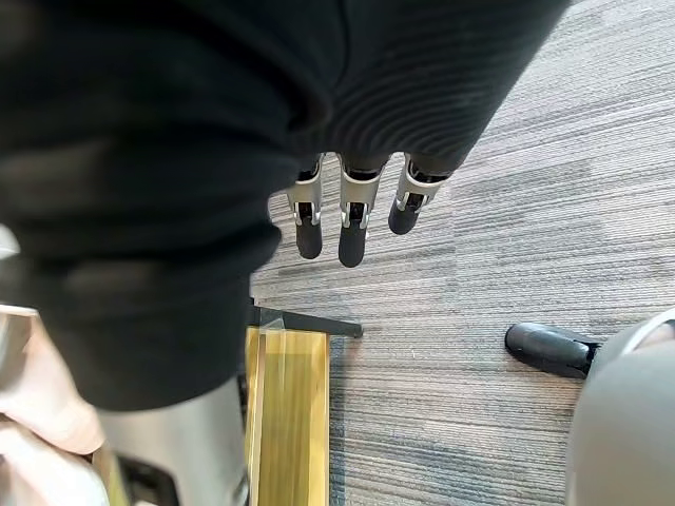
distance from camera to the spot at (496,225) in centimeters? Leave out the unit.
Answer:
53.8
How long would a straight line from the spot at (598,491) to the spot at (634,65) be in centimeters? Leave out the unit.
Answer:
63.8
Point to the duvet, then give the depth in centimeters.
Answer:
Duvet not visible
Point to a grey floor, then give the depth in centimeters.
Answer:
(506,273), 51.7 centimeters
